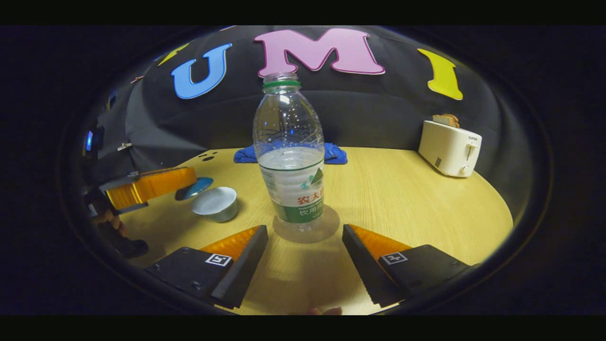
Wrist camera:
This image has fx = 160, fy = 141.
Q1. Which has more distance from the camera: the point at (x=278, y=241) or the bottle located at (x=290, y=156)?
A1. the point at (x=278, y=241)

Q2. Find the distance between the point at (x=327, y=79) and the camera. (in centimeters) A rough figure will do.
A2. 42 cm

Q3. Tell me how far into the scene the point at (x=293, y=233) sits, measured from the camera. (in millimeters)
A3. 211 mm

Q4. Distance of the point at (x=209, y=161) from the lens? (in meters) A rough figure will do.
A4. 0.54 m

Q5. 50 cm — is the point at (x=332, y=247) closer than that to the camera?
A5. yes

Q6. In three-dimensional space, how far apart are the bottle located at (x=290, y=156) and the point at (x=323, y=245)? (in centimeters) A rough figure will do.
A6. 14 cm

